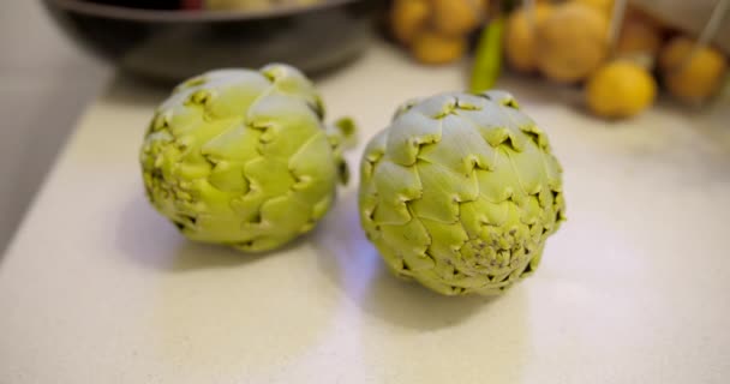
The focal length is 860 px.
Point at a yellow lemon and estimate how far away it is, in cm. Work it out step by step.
Position in the image: (620, 90)
Opposite edges: (586, 96), (656, 83)
Size in the image = √((656 − 586)² + (96 − 83)²) = 71 px
True size ≈ 5.0 cm
Depth = focal length × true size / size in the image = 860 × 5.0 / 71 = 60.6 cm
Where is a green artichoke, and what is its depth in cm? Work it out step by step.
Position in the image: (244, 156)
Opposite edges: (143, 168), (342, 147)
Size in the image = √((342 − 143)² + (168 − 147)²) = 200 px
True size ≈ 11.0 cm
Depth = focal length × true size / size in the image = 860 × 11.0 / 200 = 47.3 cm
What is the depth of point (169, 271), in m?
0.51
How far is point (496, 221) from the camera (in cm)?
42.4
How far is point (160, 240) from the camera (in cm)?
52.7
